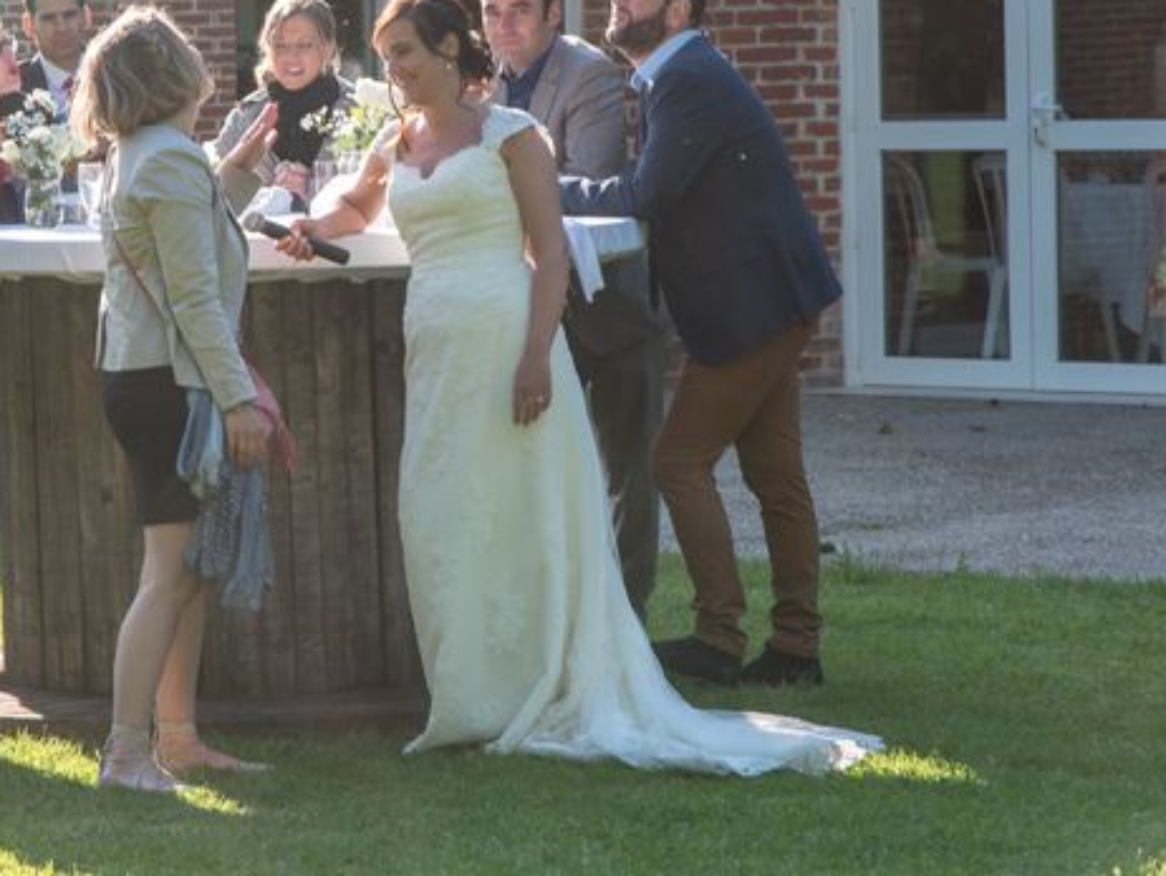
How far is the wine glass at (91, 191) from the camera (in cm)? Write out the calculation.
Edges: (91, 161), (91, 226)
Physical span ≈ 16.0 cm
Apparent span = 226 - 161 = 65 px
Focal length ≈ 5320 px
Depth = focal length · physical span / apparent span = 5320 · 16.0 / 65 = 1309.5 cm
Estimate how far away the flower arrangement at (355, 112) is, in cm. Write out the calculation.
Edges: (322, 149), (393, 96)
Physical span ≈ 22.2 cm
Apparent span = √((393 - 322)² + (149 - 96)²) = 89 px
Depth = focal length · physical span / apparent span = 5320 · 22.2 / 89 = 1327.0 cm
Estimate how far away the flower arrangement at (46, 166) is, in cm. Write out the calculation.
Edges: (24, 94), (63, 221)
Physical span ≈ 33.8 cm
Apparent span = √((63 - 24)² + (221 - 94)²) = 133 px
Depth = focal length · physical span / apparent span = 5320 · 33.8 / 133 = 1352.0 cm
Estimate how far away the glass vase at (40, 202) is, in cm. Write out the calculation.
Edges: (42, 179), (42, 227)
Physical span ≈ 12.1 cm
Apparent span = 227 - 179 = 48 px
Depth = focal length · physical span / apparent span = 5320 · 12.1 / 48 = 1341.1 cm
